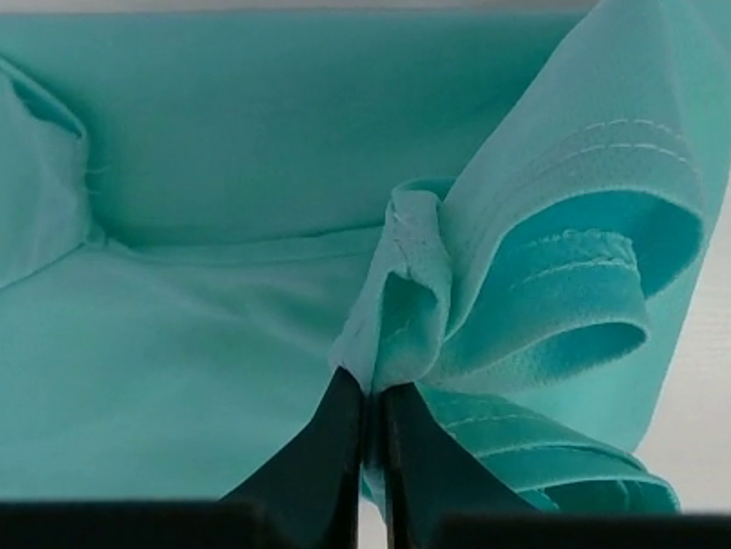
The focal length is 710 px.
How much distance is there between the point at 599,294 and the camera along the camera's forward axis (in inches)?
4.74

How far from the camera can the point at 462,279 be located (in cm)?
12.4

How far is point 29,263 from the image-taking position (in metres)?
0.247

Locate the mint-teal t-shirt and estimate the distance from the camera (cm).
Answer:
(223, 221), 23.8 cm

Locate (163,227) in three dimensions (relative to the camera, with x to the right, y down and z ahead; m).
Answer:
(-0.068, -0.016, 0.242)

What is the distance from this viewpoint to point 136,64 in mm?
226

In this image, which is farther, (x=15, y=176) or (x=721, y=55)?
(x=15, y=176)

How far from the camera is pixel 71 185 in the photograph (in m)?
0.234

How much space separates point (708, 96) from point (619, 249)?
0.389ft

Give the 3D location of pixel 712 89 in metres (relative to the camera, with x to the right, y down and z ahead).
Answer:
(0.106, -0.057, 0.215)

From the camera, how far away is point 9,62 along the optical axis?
227mm

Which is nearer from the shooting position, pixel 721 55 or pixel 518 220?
pixel 518 220

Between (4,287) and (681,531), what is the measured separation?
261mm

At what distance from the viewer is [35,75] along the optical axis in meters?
0.228

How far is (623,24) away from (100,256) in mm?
185

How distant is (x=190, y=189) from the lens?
0.235m

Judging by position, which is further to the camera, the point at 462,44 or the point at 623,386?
the point at 623,386

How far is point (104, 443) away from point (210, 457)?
1.63 inches
